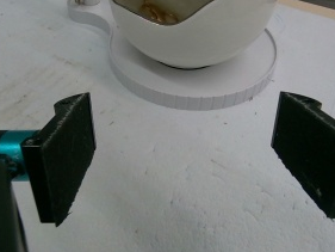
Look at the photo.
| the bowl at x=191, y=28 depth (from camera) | 17.2 centimeters |
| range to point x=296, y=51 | 27.4 centimeters |
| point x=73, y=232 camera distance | 15.3 centimeters |
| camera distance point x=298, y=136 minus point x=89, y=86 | -13.7 centimeters |
